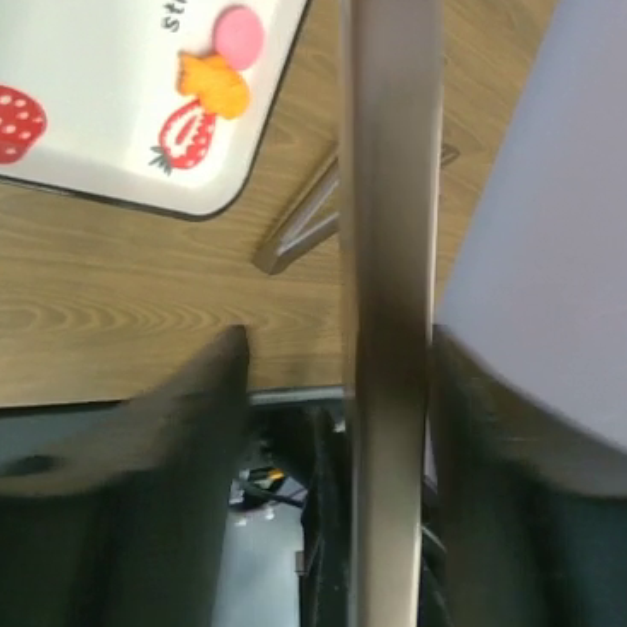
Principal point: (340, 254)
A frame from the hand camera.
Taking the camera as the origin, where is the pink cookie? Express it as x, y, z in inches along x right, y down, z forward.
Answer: [-2.9, -6.4, 19.1]
